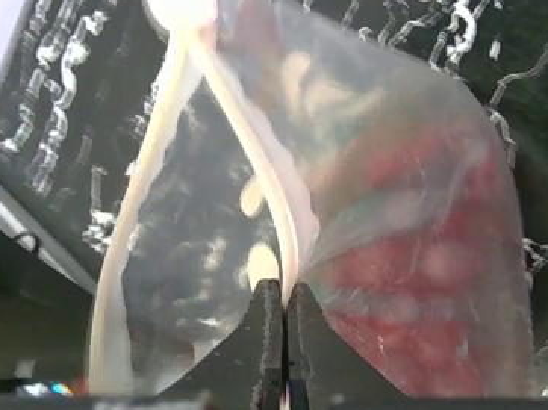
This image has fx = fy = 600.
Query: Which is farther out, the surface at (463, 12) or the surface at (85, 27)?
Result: surface at (85, 27)
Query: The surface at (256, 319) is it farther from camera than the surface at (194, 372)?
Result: Yes.
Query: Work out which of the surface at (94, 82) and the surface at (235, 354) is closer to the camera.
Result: surface at (235, 354)
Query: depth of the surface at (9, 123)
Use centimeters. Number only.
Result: 61.6
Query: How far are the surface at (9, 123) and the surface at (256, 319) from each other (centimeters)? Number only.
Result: 58.0
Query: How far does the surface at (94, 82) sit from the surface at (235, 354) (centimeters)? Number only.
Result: 49.8
